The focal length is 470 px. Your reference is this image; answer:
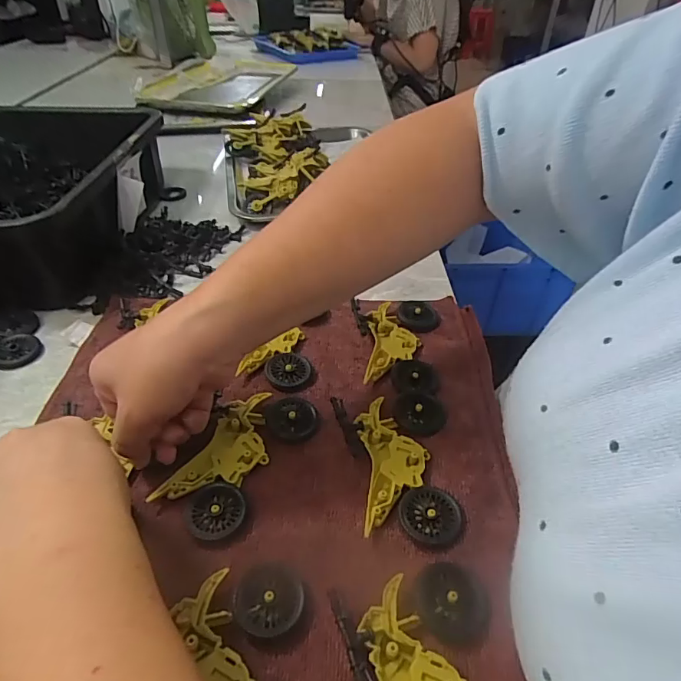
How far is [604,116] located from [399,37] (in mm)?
1643

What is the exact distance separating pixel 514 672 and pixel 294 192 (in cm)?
53.8

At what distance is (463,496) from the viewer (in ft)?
0.96

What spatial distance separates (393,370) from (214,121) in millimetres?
775

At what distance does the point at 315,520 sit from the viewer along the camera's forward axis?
28.8cm

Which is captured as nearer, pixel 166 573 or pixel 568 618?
pixel 568 618

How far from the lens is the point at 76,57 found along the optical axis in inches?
69.67

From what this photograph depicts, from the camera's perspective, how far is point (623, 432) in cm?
20.0

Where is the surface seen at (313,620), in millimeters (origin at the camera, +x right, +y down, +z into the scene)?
(-14, 146, 245)

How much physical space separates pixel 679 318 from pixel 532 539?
0.12 m

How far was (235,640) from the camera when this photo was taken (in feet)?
0.77

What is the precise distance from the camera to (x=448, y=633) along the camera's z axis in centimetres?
23.8

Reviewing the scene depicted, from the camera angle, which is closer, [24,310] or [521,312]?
[24,310]

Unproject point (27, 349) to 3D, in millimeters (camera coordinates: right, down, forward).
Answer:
(-274, 8, 410)

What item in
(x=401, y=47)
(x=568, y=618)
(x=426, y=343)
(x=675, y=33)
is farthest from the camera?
(x=401, y=47)

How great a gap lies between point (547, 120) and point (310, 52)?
142.1cm

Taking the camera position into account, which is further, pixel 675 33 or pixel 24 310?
pixel 24 310

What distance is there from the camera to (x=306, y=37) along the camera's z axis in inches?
57.71

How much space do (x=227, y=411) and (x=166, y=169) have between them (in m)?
0.56

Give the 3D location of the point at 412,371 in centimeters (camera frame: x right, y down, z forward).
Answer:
(5.9, 2.5, 38.2)

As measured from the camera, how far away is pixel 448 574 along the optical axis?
0.26 metres

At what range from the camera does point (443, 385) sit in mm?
376

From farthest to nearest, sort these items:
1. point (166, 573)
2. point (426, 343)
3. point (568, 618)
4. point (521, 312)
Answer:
point (521, 312)
point (426, 343)
point (166, 573)
point (568, 618)
